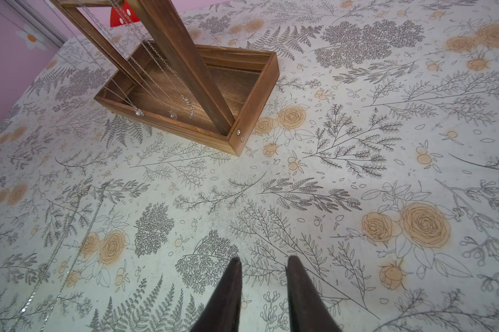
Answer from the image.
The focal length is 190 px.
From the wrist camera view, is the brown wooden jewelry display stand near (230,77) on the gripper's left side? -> Yes.
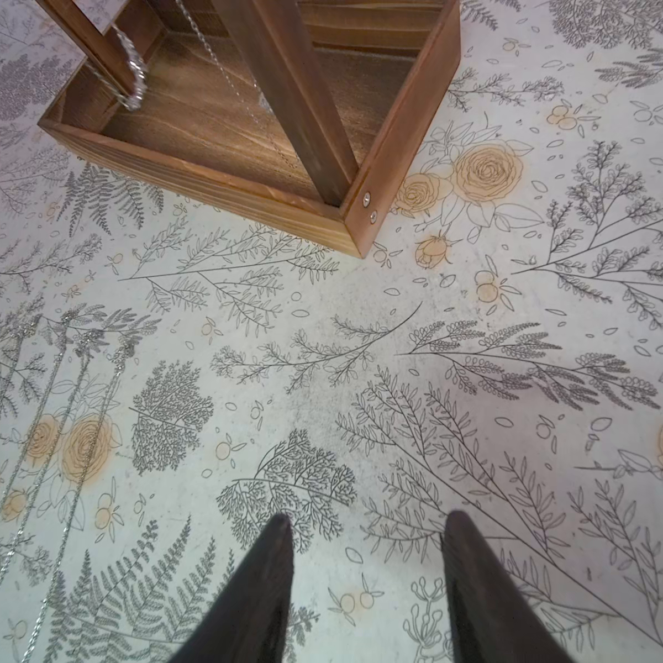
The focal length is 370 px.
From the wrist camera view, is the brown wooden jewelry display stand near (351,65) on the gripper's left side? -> Yes.
